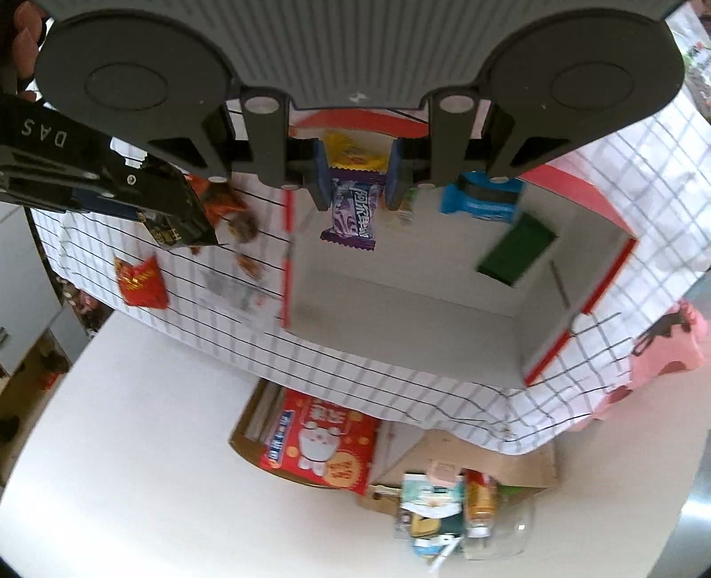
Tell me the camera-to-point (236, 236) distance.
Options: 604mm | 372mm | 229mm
372mm
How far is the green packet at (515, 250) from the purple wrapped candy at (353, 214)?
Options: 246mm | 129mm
246mm
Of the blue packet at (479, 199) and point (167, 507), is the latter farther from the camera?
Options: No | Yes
Yes
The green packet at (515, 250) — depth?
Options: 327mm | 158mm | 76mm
327mm
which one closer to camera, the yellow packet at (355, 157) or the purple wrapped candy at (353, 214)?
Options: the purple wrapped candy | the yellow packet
the purple wrapped candy
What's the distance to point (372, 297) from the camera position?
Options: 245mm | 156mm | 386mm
386mm
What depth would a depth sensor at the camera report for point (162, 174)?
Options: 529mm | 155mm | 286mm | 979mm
155mm
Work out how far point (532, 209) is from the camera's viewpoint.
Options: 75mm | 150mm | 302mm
302mm
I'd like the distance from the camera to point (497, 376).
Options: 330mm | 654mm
330mm
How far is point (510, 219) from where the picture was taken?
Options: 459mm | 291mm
291mm
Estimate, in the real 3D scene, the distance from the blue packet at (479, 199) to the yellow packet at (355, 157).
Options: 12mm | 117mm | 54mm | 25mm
117mm
